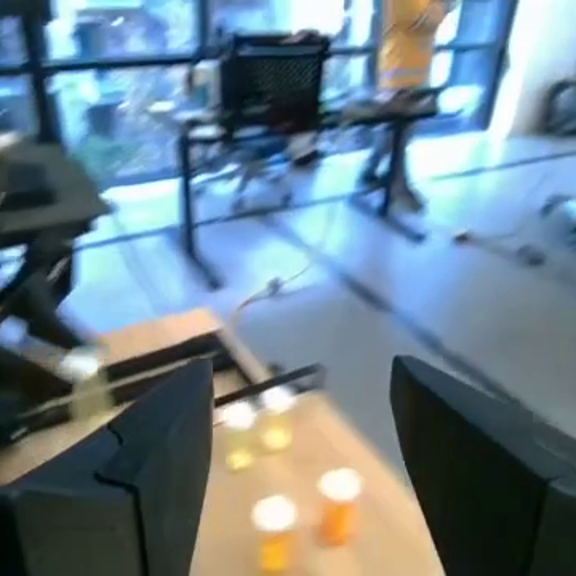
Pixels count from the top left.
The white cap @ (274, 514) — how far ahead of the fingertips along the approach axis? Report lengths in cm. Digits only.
19.1
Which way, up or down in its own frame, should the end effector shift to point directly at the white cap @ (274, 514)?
down
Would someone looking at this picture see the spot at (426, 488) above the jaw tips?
no
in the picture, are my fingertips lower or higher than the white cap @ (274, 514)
higher
